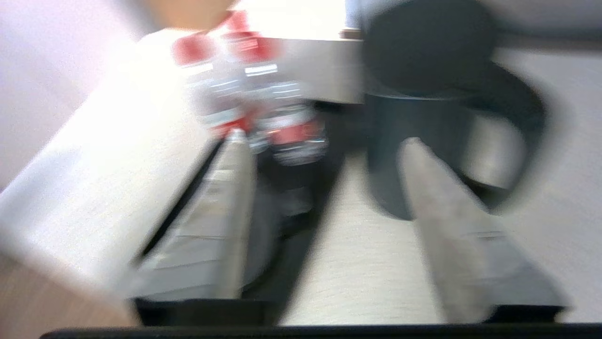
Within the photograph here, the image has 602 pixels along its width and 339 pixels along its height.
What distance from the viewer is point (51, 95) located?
1420mm

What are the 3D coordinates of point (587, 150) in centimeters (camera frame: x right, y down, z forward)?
(35.8, -2.5, 37.4)

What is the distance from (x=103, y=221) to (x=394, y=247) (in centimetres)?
48.0

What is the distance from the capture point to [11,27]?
1.257 metres

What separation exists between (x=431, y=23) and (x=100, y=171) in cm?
62.4

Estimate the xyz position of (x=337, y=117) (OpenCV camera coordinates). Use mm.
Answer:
(58, -88, 500)

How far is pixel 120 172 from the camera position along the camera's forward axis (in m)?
0.573

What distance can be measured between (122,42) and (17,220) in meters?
1.455

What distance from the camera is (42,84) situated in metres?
1.383

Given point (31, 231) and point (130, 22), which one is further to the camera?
point (130, 22)

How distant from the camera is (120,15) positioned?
163.7 cm

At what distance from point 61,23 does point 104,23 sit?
0.203m

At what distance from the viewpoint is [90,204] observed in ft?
1.790

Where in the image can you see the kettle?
[423, 94]

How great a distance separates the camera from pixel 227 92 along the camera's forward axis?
39.9 cm

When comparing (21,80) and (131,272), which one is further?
(21,80)

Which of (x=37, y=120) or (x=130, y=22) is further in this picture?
(x=130, y=22)

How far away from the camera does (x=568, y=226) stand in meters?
0.333
